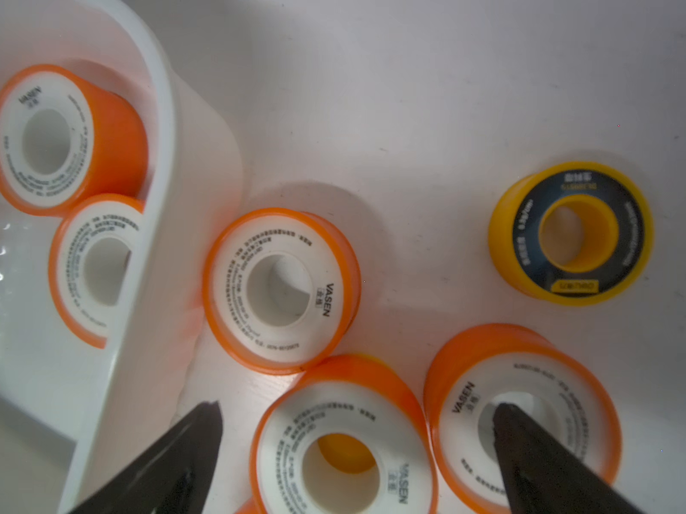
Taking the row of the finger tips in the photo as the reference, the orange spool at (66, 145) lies above it.
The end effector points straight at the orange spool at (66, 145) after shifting 0.148 m left and 0.069 m up.
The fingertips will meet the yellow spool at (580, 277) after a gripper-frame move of 0.093 m right, 0.028 m up and 0.040 m forward.
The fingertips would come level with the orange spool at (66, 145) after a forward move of 0.093 m.
